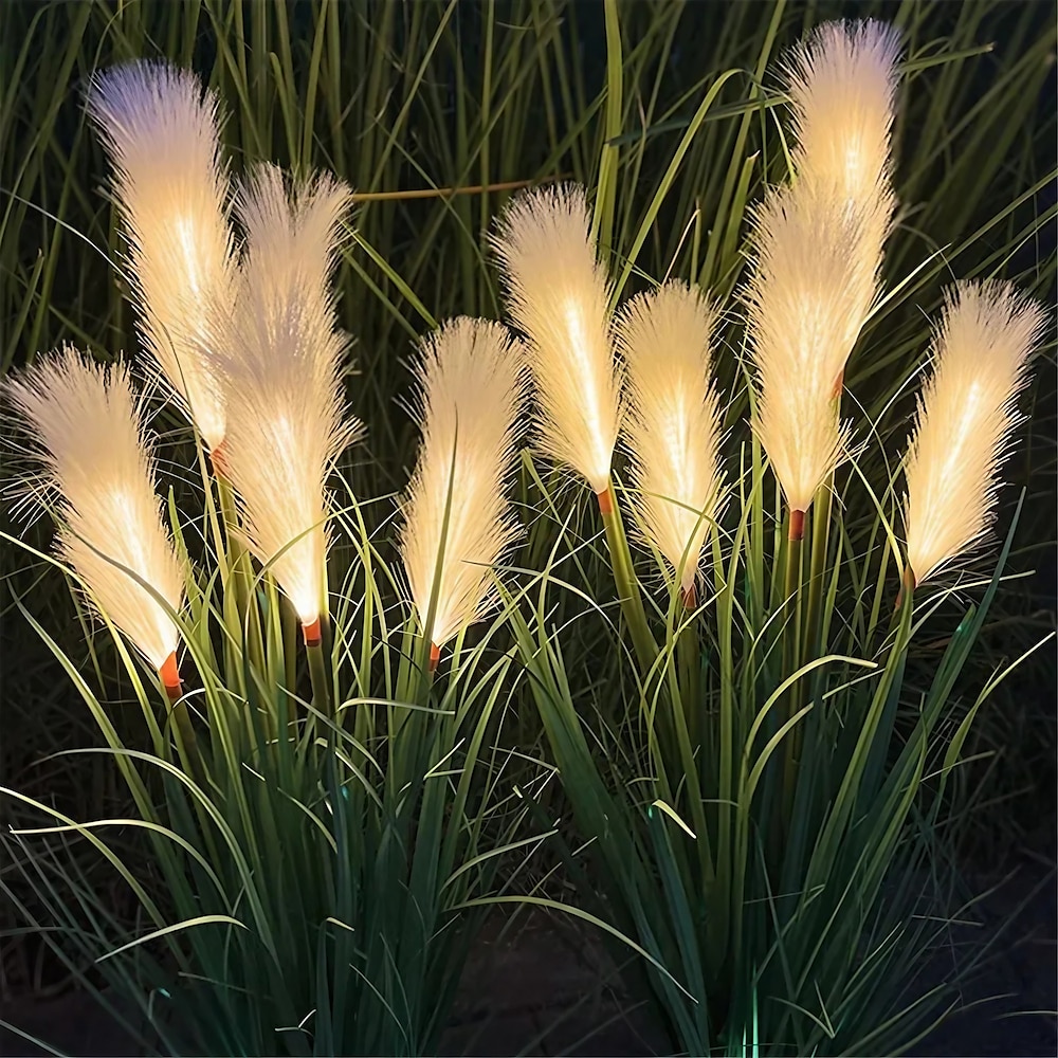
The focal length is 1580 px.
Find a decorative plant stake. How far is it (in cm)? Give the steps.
Position in the image: (288, 385)
Endpoints: (271, 165), (317, 694)
Size in the image = √((317 − 271)² + (694 − 165)²) = 531 px
Real size ≈ 28.8 cm
Distance from the camera = focal length × real size / size in the image = 1580 × 28.8 / 531 = 85.7 cm
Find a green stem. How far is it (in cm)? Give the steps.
Position in the image: (791, 663)
Endpoints: (779, 844), (795, 511)
Size in the image = √((795 − 779)² + (844 − 511)²) = 333 px
Real size ≈ 19.8 cm
Distance from the camera = focal length × real size / size in the image = 1580 × 19.8 / 333 = 93.9 cm
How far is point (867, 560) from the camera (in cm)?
104.9
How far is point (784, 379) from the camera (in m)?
0.882
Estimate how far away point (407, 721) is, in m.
0.910
